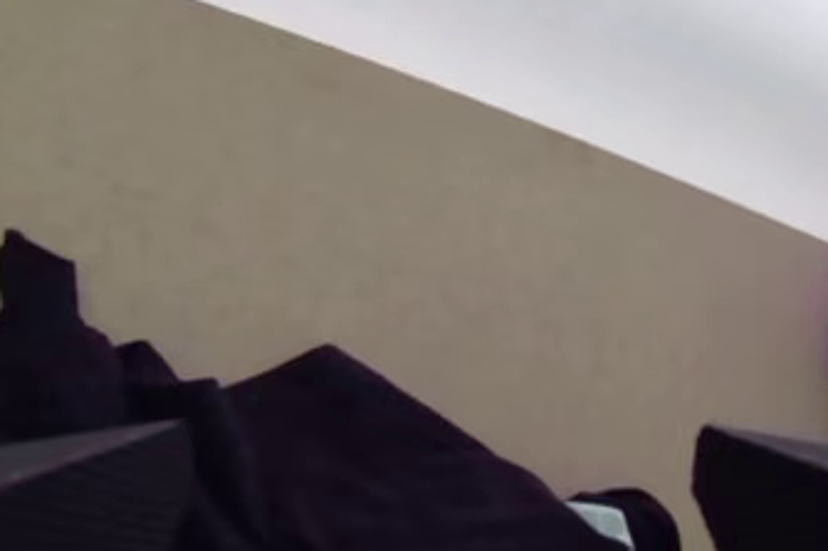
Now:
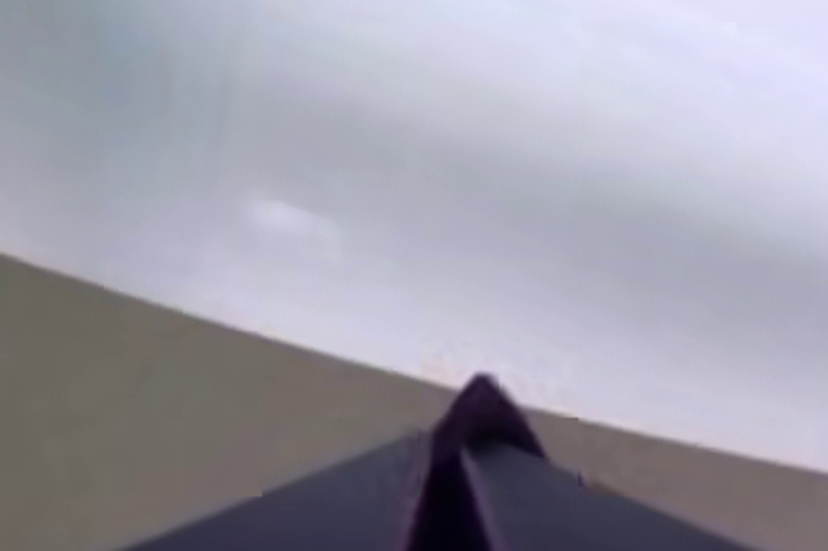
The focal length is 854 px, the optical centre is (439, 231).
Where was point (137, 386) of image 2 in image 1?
out of view
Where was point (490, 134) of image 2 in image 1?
out of view
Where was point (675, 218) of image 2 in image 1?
out of view
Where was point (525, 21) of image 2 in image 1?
out of view
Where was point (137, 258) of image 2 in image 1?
out of view
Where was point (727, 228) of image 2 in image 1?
out of view
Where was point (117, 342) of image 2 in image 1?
out of view
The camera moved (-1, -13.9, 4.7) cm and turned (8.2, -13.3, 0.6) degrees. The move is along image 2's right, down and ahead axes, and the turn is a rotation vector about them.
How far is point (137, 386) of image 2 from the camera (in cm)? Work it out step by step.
Same point in image 1: out of view, so can't triangulate
Estimated depth ≈ 40.5 cm
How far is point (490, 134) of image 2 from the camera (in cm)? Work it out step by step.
Same point in image 1: out of view, so can't triangulate
Estimated depth ≈ 40.7 cm
